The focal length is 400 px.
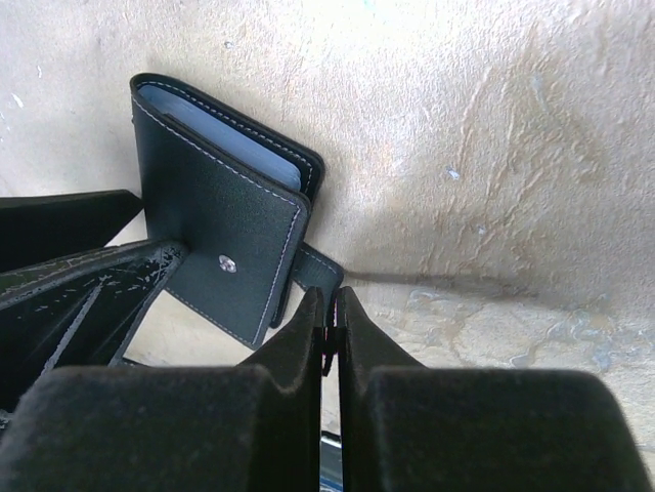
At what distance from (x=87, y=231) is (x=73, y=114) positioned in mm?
56

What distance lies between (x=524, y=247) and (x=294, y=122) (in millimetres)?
80

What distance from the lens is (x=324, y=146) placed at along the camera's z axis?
129 millimetres

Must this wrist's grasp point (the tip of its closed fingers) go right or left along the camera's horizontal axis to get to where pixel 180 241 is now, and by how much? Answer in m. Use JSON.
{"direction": "left", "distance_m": 0.064}

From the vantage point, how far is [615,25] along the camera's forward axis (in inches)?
3.09

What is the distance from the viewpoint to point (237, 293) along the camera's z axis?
6.76 inches

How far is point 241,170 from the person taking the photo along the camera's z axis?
127 millimetres

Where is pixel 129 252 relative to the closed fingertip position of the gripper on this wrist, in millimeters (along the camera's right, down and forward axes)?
(-77, -15, 2)

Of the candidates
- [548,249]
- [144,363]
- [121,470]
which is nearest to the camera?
[121,470]

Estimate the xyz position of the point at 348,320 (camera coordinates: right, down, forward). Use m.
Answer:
(0.004, 0.018, 0.106)

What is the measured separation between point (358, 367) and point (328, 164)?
77 millimetres

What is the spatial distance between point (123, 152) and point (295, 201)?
11.1cm

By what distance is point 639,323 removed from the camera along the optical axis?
0.113 m

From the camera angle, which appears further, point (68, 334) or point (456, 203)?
point (68, 334)

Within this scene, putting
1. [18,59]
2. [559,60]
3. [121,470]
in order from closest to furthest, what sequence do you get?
[121,470]
[559,60]
[18,59]

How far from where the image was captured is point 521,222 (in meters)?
0.112

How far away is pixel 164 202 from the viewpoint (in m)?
0.162

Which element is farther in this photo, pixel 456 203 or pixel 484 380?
pixel 456 203

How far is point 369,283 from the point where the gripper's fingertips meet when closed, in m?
0.017

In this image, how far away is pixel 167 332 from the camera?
0.295 meters

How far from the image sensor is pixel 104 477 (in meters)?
0.029

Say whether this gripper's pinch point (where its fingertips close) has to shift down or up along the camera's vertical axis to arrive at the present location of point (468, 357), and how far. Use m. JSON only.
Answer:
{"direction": "down", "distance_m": 0.025}

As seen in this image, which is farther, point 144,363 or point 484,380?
point 144,363

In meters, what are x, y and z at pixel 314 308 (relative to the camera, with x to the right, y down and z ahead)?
(-0.006, 0.016, 0.117)

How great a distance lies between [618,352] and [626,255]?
0.119ft

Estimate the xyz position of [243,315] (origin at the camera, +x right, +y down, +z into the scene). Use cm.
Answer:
(-4.1, 2.9, 18.1)

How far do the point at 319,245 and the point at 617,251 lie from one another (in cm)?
9.7
